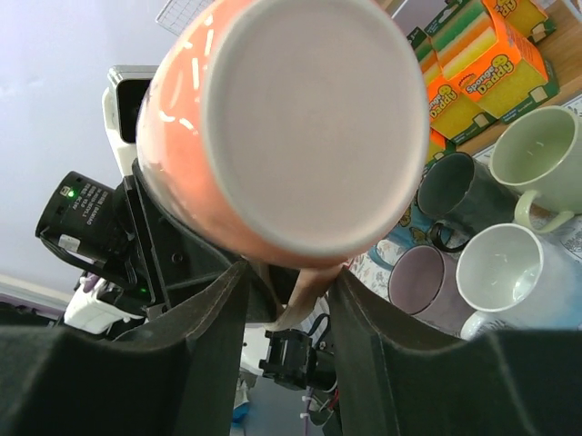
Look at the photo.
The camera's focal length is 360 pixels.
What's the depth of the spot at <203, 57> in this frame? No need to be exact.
86 mm

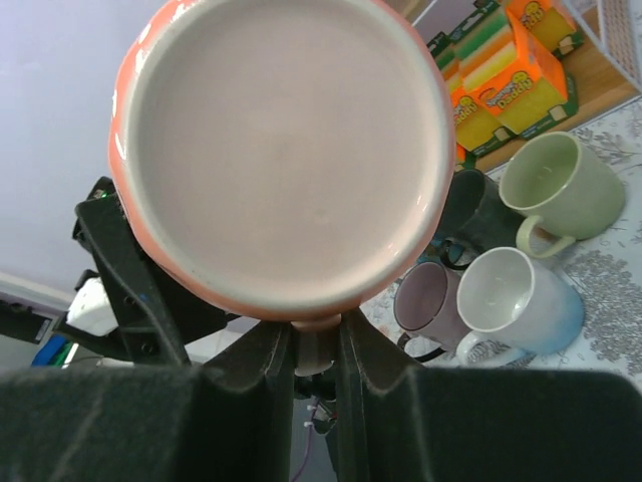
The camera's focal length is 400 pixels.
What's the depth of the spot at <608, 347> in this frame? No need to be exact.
353 mm

